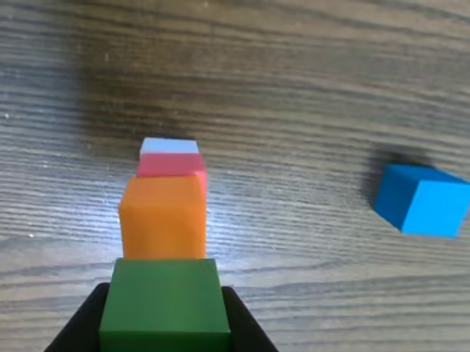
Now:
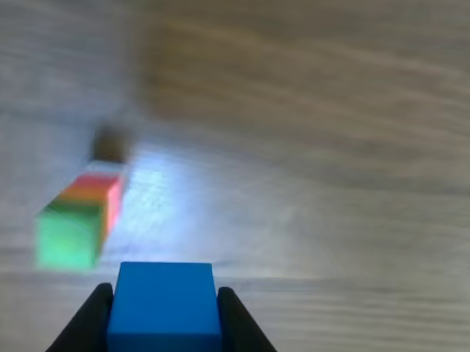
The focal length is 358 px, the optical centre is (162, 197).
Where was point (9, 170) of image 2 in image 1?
[30, 160]
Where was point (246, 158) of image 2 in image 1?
[372, 111]
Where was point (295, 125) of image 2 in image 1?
[451, 53]
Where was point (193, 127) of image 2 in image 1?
[293, 72]
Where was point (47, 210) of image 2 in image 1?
moved
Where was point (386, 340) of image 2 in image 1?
out of view
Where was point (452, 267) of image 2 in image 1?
out of view
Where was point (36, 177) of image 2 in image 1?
[69, 167]
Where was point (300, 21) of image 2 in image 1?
out of view
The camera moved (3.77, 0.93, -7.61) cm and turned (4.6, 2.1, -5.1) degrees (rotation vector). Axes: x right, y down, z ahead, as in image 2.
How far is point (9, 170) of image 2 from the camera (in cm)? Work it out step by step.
Same point in image 1: (30, 160)
Lens distortion: small
Corrected for the turn = (30, 160) rotated by (-4.6, -2.1, 5.1) degrees = (18, 176)
Disparity in x = 18 - 9 = 9 px, too small to triangulate
Estimated depth ≈ 25.6 cm
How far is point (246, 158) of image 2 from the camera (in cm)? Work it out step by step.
Same point in image 1: (372, 111)
Lens distortion: small
Corrected for the turn = (372, 111) rotated by (-4.6, -2.1, 5.1) degrees = (357, 160)
Disparity in x = 357 - 246 = 111 px
Pixels from centre = 357 - 162 = 195 px
Depth = (focal length · move right - pixels from centre · move ahead) / disparity = (358 · 3.77 - 195 · (-7.61)) / 111 = (1349.66 - (-1483.95)) / 111 = 2833.61 / 111 = 25.5 cm
